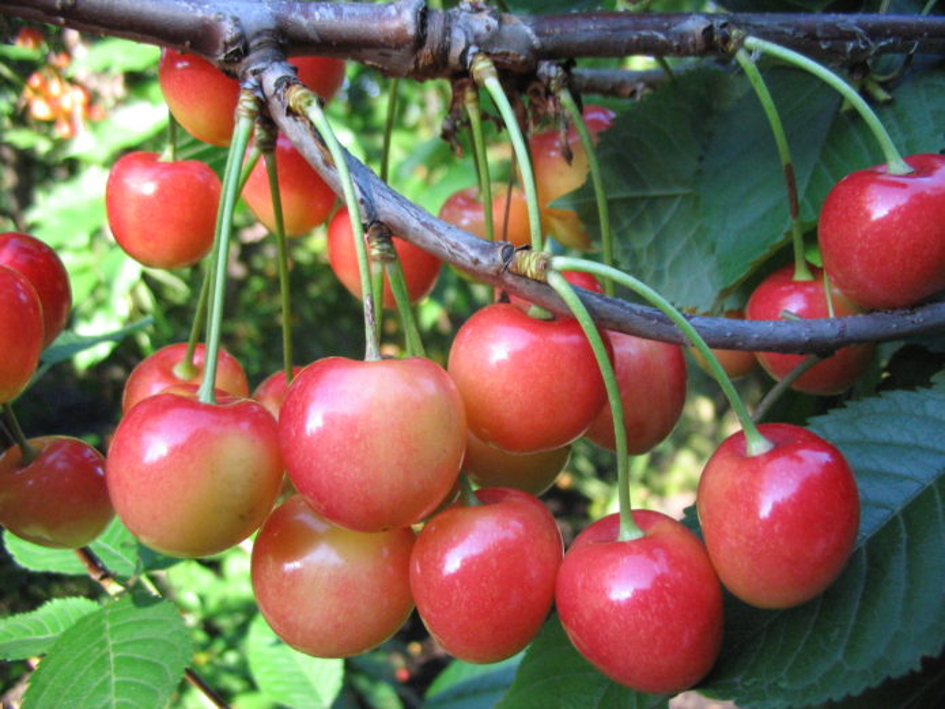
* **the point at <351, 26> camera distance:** 8 inches
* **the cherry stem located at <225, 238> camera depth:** 8 inches
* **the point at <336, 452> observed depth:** 7 inches
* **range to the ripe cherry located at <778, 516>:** 7 inches
